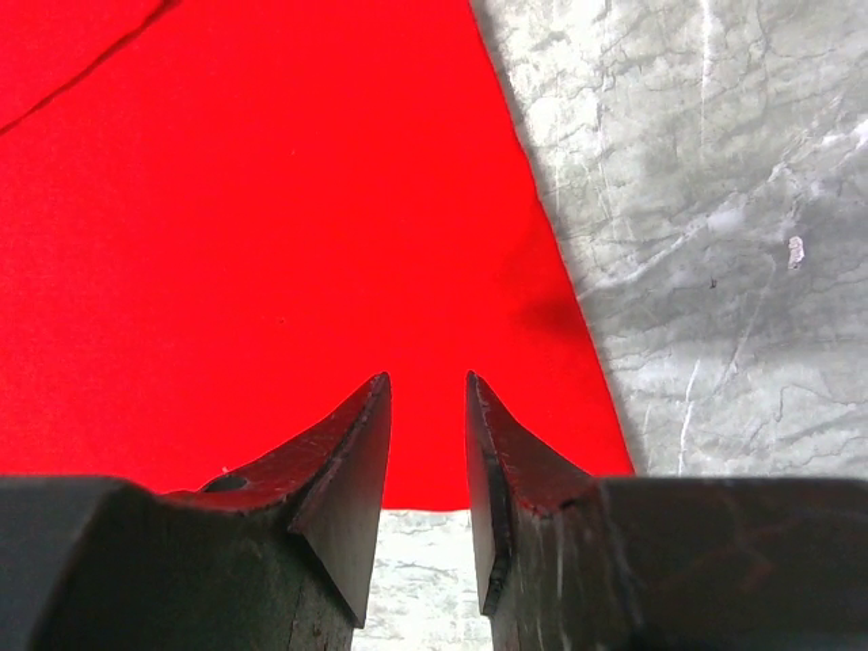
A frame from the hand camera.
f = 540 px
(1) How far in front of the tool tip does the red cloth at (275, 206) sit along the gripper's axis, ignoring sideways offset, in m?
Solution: 0.069
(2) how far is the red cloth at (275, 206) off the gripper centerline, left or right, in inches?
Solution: left by 2.1
